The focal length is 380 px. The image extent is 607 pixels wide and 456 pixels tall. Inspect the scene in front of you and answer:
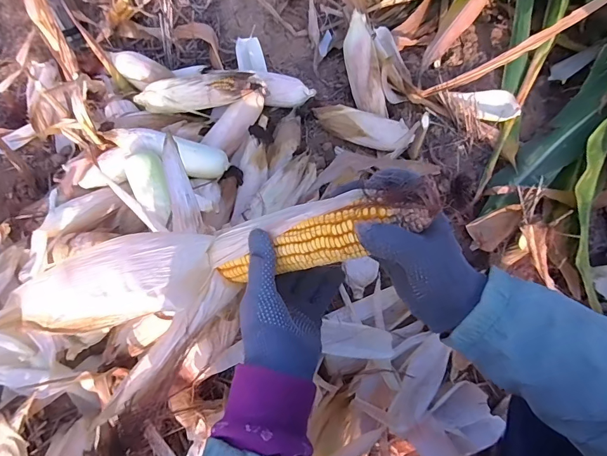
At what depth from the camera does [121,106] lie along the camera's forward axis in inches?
32.75

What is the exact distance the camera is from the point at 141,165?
2.156ft

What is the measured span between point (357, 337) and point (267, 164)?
14.71 inches

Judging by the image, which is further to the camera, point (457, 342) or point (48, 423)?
point (48, 423)

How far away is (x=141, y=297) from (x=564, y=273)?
0.740m

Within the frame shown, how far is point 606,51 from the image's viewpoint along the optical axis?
0.884 metres

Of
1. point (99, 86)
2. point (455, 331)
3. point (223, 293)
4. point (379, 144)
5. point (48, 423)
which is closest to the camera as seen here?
point (455, 331)

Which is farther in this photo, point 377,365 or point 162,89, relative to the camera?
point 162,89

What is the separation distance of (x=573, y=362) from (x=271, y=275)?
22.9cm

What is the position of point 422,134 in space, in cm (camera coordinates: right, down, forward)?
(24.4, -19.2, 78.2)

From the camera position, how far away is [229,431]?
265 millimetres

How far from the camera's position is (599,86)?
0.858 m

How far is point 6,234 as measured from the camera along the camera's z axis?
73.3 centimetres

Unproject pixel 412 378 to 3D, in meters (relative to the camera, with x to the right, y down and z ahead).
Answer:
(0.176, 0.243, 0.614)

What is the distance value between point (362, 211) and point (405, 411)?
436 millimetres

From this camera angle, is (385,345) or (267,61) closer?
(385,345)

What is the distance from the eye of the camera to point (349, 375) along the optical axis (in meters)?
0.622

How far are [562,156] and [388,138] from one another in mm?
367

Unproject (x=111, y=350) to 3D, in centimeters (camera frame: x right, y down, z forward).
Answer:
(-31.3, 20.0, 61.6)

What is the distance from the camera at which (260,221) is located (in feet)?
1.143

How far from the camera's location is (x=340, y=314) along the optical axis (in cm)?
65.6

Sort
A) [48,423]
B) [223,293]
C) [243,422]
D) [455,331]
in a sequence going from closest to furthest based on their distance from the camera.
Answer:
[243,422], [455,331], [223,293], [48,423]

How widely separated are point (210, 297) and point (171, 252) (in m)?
0.061
